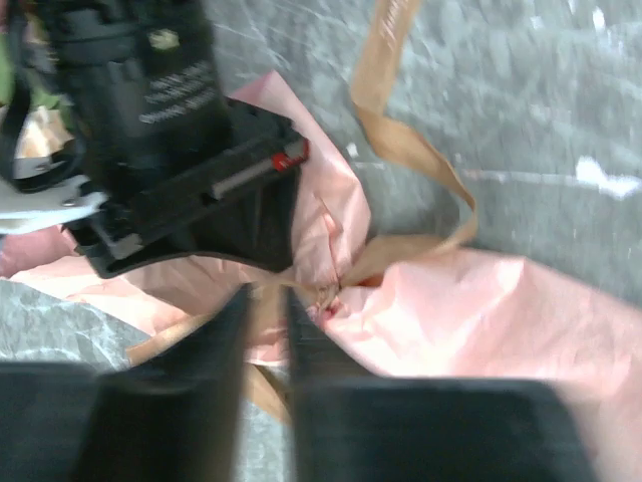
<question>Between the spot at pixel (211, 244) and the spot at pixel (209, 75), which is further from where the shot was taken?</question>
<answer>It would be the spot at pixel (211, 244).</answer>
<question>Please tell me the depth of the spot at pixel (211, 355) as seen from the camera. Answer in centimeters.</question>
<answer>Roughly 8.4 cm from the viewpoint.</answer>
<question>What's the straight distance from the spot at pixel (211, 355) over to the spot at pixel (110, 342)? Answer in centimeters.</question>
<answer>It comes to 26.2 cm.</answer>
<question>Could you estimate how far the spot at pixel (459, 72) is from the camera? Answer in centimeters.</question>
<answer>25.3 cm from the camera.</answer>
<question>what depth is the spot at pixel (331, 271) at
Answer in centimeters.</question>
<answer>Looks like 24.5 cm.</answer>
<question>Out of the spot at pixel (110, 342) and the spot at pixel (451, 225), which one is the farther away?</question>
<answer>The farther one is the spot at pixel (110, 342).</answer>
